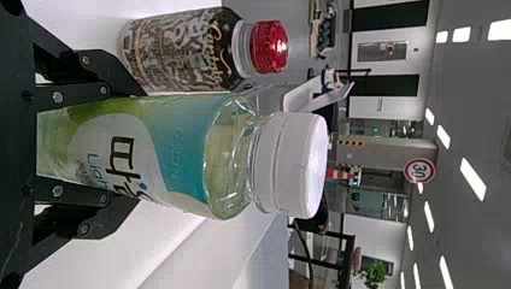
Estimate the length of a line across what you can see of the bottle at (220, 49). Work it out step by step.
True size ≈ 13.6 cm
Edge pixels: (121, 51), (287, 48)
Size in pixels = √((287 - 121)² + (51 - 48)²) = 166 px
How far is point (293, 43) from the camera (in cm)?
364.7
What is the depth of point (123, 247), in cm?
23.7
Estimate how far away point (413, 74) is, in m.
7.879
